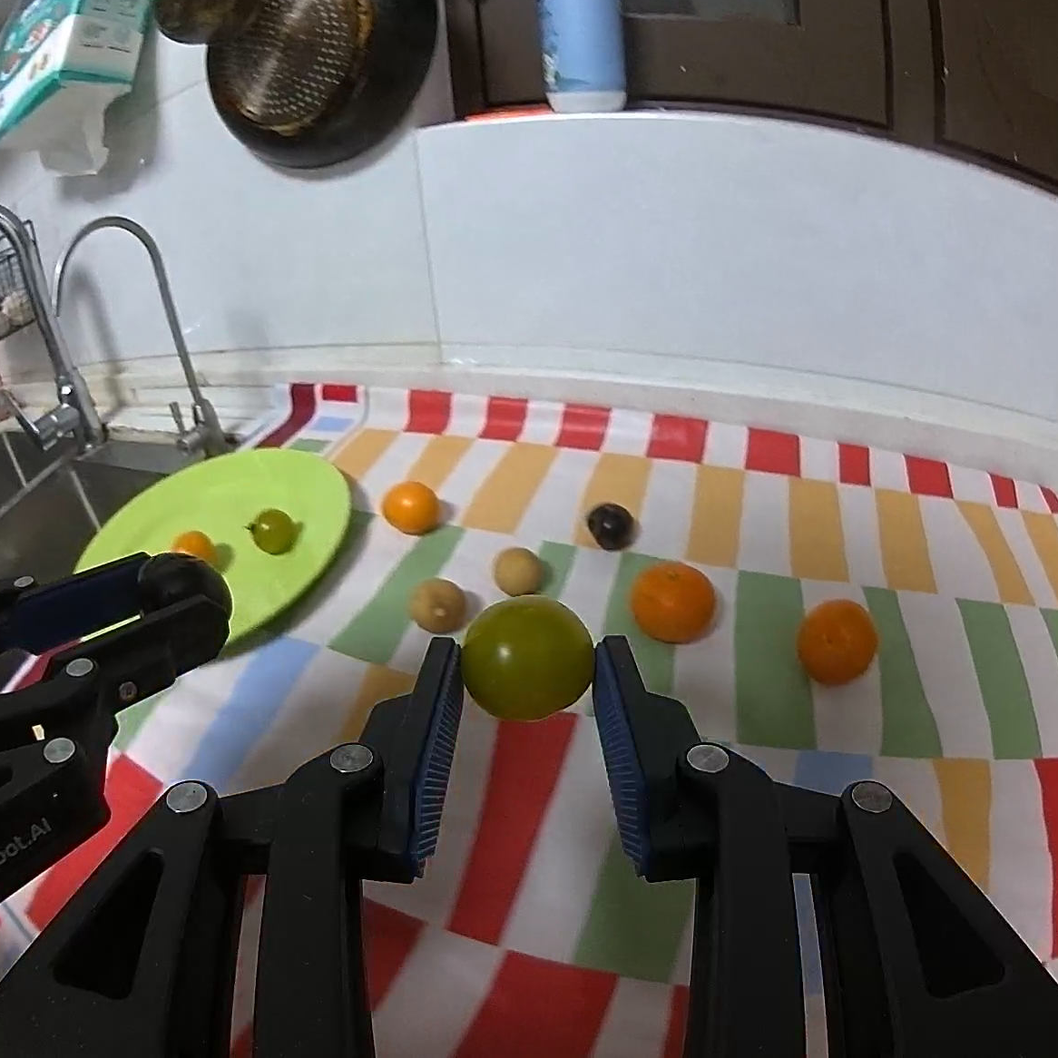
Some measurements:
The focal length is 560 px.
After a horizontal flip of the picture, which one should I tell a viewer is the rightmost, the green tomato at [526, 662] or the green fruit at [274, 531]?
the green fruit
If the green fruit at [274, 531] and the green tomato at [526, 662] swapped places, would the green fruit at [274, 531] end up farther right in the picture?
yes
